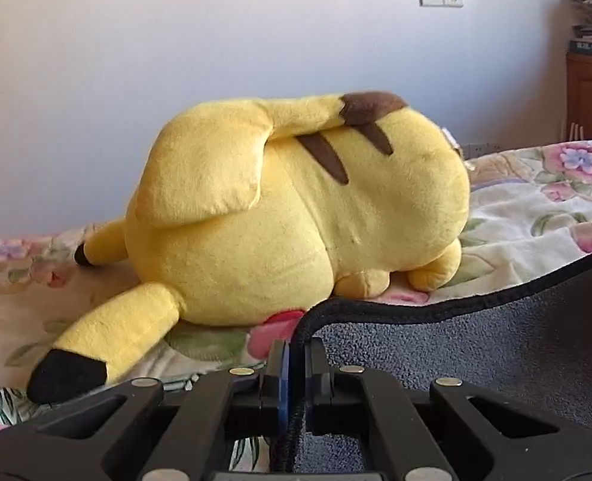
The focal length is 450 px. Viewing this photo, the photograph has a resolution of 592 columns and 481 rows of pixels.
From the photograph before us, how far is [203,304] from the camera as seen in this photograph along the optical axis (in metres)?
0.399

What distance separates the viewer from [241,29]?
4.084 ft

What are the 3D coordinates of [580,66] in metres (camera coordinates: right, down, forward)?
(1.076, -0.665, 1.341)

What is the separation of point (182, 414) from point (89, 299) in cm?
47.7

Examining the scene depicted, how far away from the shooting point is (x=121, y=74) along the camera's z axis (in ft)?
4.059

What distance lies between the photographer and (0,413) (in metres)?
0.293

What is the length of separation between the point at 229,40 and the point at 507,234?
1.040 meters

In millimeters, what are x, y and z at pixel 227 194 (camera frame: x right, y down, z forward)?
(-58, -39, 376)

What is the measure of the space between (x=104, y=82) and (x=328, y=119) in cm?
108.0

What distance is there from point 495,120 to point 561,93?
13.58 inches

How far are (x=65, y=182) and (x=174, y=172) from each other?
1185 mm

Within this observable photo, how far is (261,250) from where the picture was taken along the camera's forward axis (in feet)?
1.323

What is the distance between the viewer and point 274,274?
1.343 ft

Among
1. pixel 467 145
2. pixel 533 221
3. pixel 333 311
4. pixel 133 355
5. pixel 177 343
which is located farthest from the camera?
pixel 467 145

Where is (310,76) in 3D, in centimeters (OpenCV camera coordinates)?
(4.3, -51.4, 133.6)

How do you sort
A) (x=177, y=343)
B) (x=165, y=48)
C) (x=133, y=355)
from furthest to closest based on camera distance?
(x=165, y=48)
(x=177, y=343)
(x=133, y=355)

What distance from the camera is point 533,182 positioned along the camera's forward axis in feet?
2.287

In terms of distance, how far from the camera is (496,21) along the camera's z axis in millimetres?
1326

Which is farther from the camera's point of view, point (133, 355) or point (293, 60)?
point (293, 60)

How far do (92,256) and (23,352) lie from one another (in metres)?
0.177

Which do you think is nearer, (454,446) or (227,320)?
(454,446)

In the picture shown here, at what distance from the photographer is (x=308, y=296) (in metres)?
0.433
